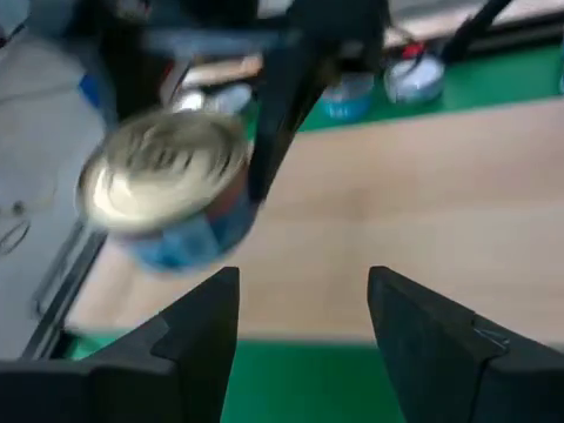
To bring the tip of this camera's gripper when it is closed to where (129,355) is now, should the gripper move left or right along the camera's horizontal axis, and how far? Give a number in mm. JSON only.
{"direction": "left", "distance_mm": 30}

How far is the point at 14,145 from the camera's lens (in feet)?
9.259

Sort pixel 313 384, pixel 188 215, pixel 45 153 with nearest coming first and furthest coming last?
1. pixel 188 215
2. pixel 313 384
3. pixel 45 153

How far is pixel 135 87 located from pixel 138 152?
0.059 metres

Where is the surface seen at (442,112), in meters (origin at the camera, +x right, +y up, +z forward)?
(0.226, 0.140, 0.543)

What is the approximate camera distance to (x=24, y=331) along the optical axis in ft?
5.271

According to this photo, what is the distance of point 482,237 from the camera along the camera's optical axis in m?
0.243

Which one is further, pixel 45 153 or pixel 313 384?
pixel 45 153

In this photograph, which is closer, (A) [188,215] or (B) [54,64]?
(A) [188,215]

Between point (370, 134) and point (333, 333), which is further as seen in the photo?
point (370, 134)

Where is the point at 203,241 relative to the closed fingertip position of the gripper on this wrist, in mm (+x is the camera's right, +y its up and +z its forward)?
(-42, 7, 61)

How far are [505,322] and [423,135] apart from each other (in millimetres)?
165

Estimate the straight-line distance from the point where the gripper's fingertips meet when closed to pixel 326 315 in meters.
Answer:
0.136

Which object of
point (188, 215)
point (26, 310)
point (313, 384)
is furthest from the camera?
point (26, 310)

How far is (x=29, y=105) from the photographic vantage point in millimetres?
3250

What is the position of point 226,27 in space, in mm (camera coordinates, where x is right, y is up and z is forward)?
(-27, 90, 185)

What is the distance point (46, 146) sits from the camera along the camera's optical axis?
2.665 metres

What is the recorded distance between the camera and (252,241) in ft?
0.957

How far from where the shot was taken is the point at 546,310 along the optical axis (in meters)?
0.204

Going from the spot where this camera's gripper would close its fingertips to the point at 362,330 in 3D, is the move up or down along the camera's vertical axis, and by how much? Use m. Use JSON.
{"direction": "down", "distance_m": 0.050}

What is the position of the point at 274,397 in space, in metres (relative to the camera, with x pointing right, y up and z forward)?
(-0.007, -0.174, 0.352)

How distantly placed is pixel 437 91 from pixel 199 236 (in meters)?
0.505

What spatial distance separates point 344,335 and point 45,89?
4.016 m

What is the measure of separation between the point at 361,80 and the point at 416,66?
0.271ft

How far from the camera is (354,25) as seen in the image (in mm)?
154

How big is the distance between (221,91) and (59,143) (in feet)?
7.939

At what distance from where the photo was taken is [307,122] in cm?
61.4
